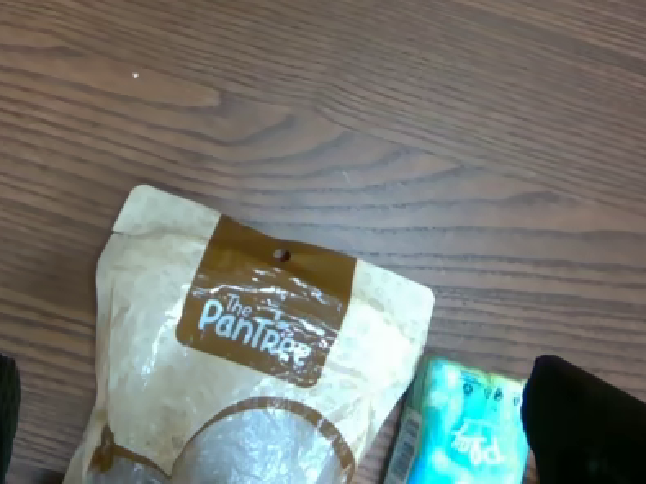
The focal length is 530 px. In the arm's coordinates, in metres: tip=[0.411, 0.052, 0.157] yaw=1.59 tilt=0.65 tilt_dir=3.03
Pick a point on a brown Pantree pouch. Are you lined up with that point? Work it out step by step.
Brown Pantree pouch: at (262, 331)
Going straight down, the gripper lands at: (231, 327)
Offset right in the picture ~ 0.013 m
Offset up in the picture ~ -0.001 m
Picture right, in the arm's axes = (cos(yaw), sin(yaw)) = (cos(1.59), sin(1.59)) = (-0.019, 1.000)
Picture up, in the arm's axes = (-sin(yaw), cos(yaw)) = (-1.000, -0.019)
Move = offset right * picture right + offset up * picture up = 0.013 * (-0.019, 1.000) + (-0.001) * (-1.000, -0.019) = (0.001, 0.013) m
New position = tip + move = (0.411, 0.052) + (0.001, 0.013) = (0.412, 0.065) m
Length of the move = sqrt(0.001**2 + 0.013**2) = 0.013 m
Lined up (within 0.02 m)? 0.013 < 0.02, so yes
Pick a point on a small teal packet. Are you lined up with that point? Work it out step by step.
Small teal packet: at (463, 437)
Going straight down, the gripper lands at: (231, 327)
Offset right in the picture ~ 0.102 m
Offset up in the picture ~ -0.047 m
Picture right, in the arm's axes = (cos(yaw), sin(yaw)) = (cos(1.59), sin(1.59)) = (-0.019, 1.000)
Picture up, in the arm's axes = (-sin(yaw), cos(yaw)) = (-1.000, -0.019)
Move = offset right * picture right + offset up * picture up = 0.102 * (-0.019, 1.000) + (-0.047) * (-1.000, -0.019) = (0.045, 0.103) m
New position = tip + move = (0.411, 0.052) + (0.045, 0.103) = (0.456, 0.155) m
Length of the move = sqrt(0.045**2 + 0.103**2) = 0.112 m
Lined up (within 0.02 m)? 0.112 >= 0.02, so no
